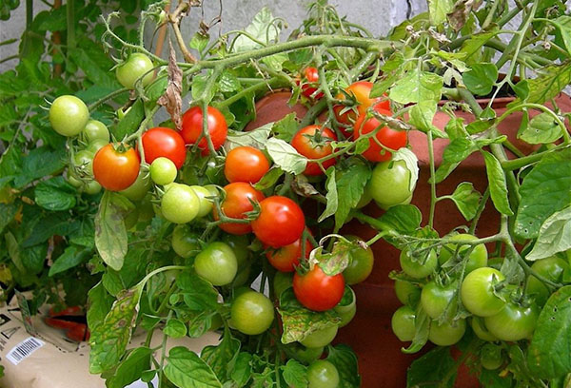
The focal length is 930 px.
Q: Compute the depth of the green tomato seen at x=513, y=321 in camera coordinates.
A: Approx. 23 inches.
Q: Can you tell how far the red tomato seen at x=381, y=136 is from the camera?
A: Approx. 24 inches.
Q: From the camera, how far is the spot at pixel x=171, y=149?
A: Approx. 25 inches.
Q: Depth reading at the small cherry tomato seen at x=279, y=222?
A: Approx. 24 inches.
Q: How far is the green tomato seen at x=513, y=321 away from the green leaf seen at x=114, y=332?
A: Approx. 10 inches.
